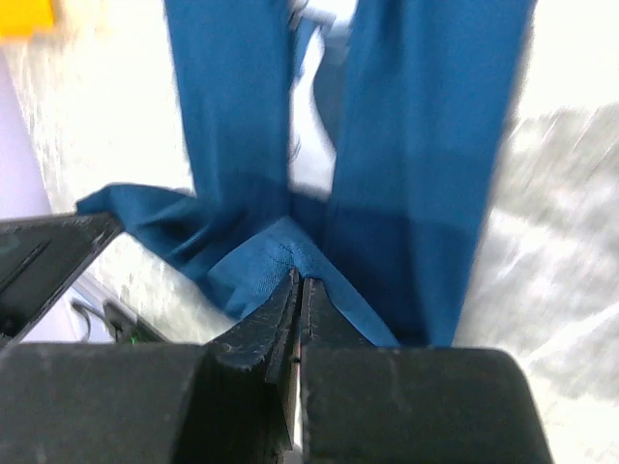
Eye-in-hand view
Judging by eye, point (178, 129) is 0.307 meters from the camera.
Depth-wise, of point (171, 340) and point (407, 339), the nearer is point (407, 339).
In the comparison between point (114, 226) and point (564, 356), the closer to the camera is point (564, 356).
Judging by eye, point (44, 251) is 0.204 meters from the camera.
From the lens, point (349, 217) is about 0.225 meters away.
